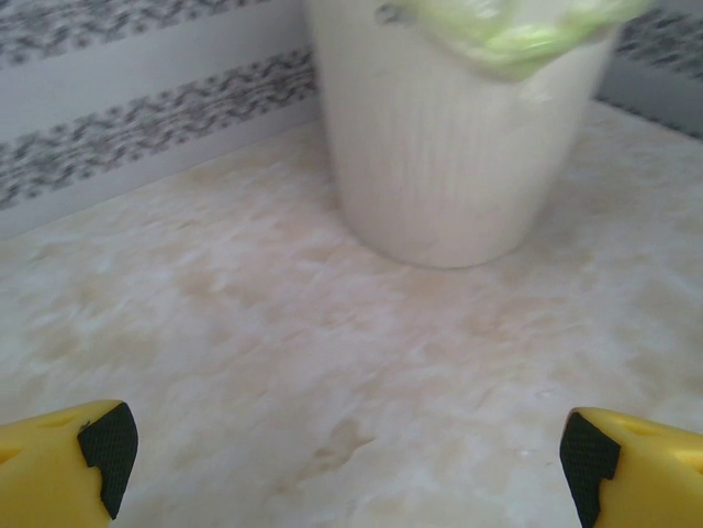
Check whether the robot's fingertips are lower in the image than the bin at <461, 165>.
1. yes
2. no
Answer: 1
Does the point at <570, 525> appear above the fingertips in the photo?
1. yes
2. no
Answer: 2
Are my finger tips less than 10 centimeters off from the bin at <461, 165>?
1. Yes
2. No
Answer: 2
